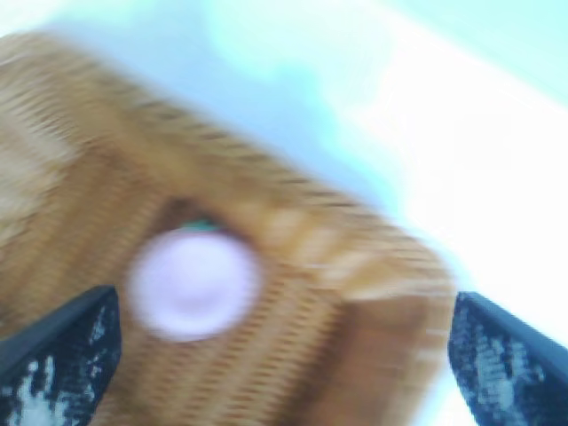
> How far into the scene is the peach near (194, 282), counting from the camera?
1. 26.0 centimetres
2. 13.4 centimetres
1. 26.0 centimetres
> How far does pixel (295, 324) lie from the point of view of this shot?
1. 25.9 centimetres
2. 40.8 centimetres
1. 25.9 centimetres
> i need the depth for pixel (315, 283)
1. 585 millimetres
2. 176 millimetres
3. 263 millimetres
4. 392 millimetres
3. 263 millimetres
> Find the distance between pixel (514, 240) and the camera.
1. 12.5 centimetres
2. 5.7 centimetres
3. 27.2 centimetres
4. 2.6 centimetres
3. 27.2 centimetres
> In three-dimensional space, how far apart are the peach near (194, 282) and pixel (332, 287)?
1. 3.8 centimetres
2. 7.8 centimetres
2. 7.8 centimetres
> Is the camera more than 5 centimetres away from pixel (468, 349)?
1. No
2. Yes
2. Yes
